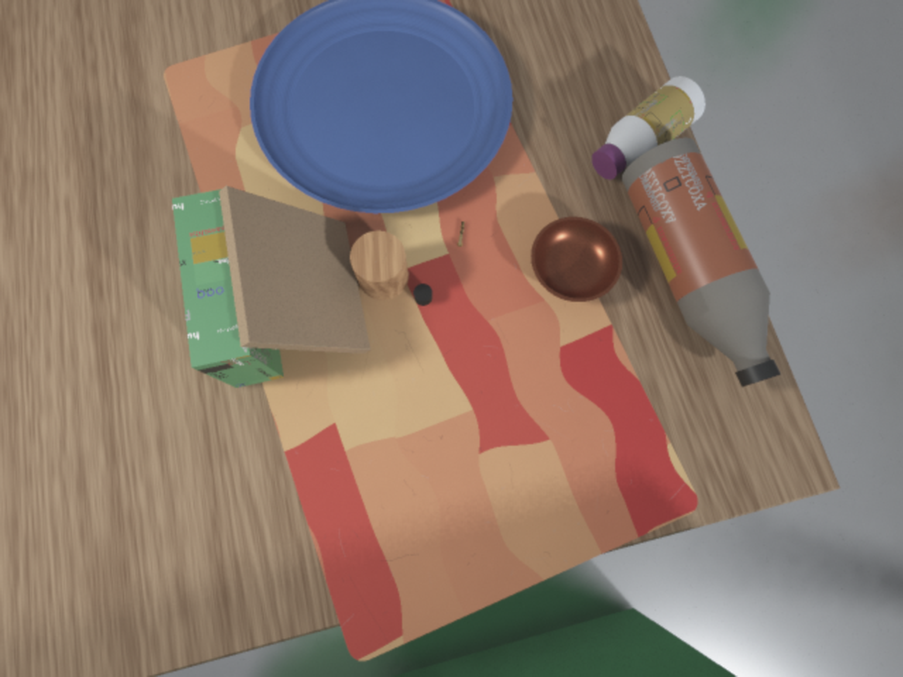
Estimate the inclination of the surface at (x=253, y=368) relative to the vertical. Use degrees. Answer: around 0 degrees
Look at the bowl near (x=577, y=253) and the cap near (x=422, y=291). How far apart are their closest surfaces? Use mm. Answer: around 90 millimeters
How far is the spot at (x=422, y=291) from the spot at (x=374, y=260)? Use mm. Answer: around 53 millimeters
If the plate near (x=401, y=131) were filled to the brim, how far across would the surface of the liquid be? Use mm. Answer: around 244 millimeters
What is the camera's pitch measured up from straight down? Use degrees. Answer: around 15 degrees
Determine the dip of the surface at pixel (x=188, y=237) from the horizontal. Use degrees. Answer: around 0 degrees
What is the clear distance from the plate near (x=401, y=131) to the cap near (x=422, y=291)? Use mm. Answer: around 69 millimeters
